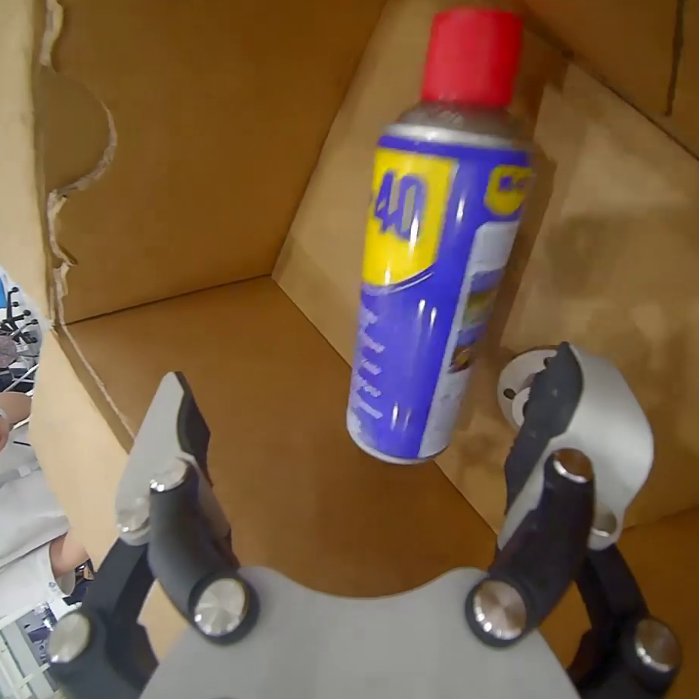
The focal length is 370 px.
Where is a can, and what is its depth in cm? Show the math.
Position in the image: (435, 269)
Edge pixels: (368, 211), (508, 257)
Apparent span = sqrt((508 - 368)**2 + (257 - 211)**2) = 147 px
Physical span ~ 5.8 cm
Depth = focal length * physical span / apparent span = 370 * 5.8 / 147 = 14.6 cm
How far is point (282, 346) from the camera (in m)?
0.26
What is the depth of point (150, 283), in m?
0.22
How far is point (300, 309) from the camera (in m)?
0.29
